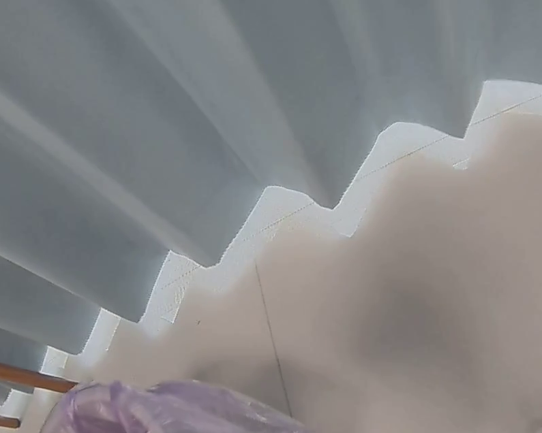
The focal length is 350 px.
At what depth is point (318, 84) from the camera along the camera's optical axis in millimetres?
399

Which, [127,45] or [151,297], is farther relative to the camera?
[151,297]

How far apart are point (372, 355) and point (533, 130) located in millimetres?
398

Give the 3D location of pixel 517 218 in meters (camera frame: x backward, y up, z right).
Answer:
(-0.377, 0.011, 0.301)

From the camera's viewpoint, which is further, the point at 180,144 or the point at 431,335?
the point at 180,144

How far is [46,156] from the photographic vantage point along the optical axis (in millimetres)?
442

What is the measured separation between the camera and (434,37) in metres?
0.360

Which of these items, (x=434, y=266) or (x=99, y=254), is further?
(x=99, y=254)

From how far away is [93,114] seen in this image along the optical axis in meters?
0.365

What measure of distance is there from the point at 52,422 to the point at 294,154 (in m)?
0.370

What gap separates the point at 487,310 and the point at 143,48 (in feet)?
1.582

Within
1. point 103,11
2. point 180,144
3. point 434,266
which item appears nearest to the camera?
point 103,11

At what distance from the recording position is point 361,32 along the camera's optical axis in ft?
1.345

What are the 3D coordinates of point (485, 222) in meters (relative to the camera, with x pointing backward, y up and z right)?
(-0.396, 0.003, 0.265)

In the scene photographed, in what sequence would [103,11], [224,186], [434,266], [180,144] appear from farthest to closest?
[224,186] → [180,144] → [434,266] → [103,11]

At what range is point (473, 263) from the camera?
0.375 metres

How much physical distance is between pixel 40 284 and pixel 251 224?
0.396m

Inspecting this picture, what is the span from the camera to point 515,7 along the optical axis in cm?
36.3

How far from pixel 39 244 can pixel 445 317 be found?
52.9cm

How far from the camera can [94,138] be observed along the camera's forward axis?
371 mm

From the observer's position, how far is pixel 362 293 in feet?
1.403

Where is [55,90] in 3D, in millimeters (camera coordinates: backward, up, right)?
(-332, 133, -215)

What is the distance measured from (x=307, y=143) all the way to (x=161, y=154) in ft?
0.572
